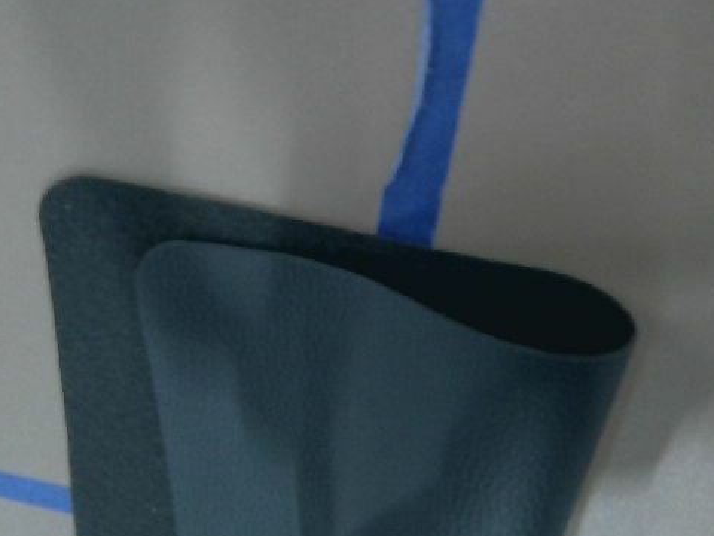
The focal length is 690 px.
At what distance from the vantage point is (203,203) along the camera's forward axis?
133mm

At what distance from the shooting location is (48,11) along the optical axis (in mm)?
119

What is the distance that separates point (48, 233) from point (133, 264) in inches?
0.76

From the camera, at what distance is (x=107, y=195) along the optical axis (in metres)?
0.136

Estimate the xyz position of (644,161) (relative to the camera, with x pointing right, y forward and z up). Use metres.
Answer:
(0.048, 0.113, 0.018)

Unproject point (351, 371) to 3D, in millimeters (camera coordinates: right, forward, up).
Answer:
(-1, 136, -20)

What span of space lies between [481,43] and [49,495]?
167mm

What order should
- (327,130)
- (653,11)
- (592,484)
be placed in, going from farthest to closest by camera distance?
(592,484) > (327,130) > (653,11)

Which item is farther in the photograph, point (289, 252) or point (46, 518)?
point (46, 518)

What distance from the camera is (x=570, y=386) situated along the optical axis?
118 millimetres

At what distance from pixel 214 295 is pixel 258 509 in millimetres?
60

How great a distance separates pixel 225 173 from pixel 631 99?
0.239 ft

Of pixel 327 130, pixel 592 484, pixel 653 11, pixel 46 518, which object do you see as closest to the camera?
pixel 653 11

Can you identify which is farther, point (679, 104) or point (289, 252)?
point (289, 252)

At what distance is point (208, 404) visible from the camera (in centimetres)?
15.3

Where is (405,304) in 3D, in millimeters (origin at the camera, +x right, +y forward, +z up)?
(9, 124, -7)

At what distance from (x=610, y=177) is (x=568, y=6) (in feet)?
0.098

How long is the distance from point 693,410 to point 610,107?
0.068 meters

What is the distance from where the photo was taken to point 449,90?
0.113m

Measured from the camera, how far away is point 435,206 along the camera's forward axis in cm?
12.5

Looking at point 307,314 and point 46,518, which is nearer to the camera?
point 307,314

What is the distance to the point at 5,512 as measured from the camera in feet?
0.664

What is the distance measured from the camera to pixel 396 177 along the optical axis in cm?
12.3
